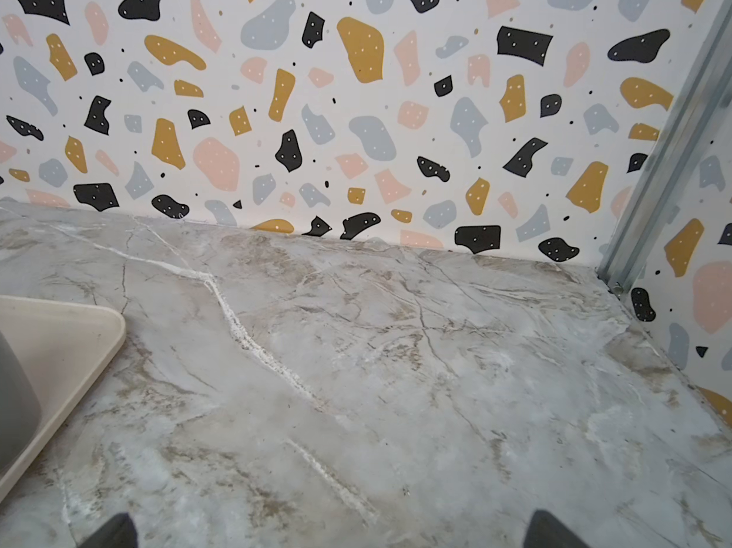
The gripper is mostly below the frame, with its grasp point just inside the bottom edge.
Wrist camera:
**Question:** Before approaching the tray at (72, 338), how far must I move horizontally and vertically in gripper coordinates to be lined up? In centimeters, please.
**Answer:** 20.1 centimeters to the left / 6.6 centimeters down

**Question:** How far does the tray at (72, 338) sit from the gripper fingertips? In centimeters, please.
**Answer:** 28.8 centimeters

